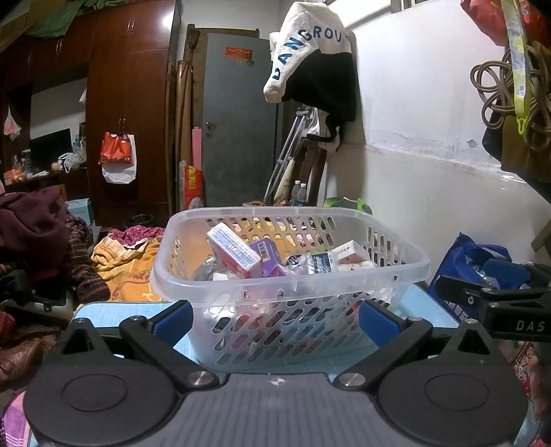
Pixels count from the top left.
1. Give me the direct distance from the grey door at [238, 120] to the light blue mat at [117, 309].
239.8 centimetres
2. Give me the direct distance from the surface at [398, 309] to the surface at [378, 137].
91.7 centimetres
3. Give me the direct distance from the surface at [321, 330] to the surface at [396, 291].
9.4 centimetres
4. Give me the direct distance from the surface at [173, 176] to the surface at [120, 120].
75.0 centimetres
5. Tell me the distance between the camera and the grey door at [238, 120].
231.0 centimetres
